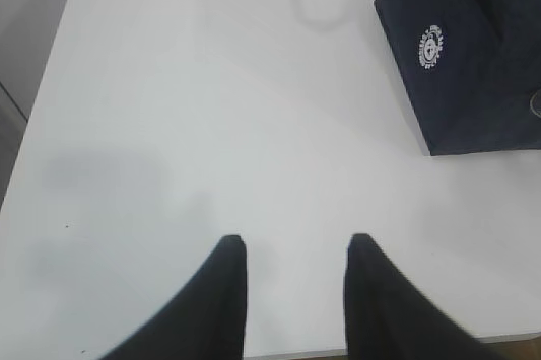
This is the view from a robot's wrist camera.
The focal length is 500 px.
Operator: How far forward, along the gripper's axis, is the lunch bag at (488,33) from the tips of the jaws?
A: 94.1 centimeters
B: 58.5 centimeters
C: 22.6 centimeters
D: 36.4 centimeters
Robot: C
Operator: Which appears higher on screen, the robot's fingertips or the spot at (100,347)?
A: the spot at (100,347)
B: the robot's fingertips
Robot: B
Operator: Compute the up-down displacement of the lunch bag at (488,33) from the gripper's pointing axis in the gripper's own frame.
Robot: 2.0 centimeters up
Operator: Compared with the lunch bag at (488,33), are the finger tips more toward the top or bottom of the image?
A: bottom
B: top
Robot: A
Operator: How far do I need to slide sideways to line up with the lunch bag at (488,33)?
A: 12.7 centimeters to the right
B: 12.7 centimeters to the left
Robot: A
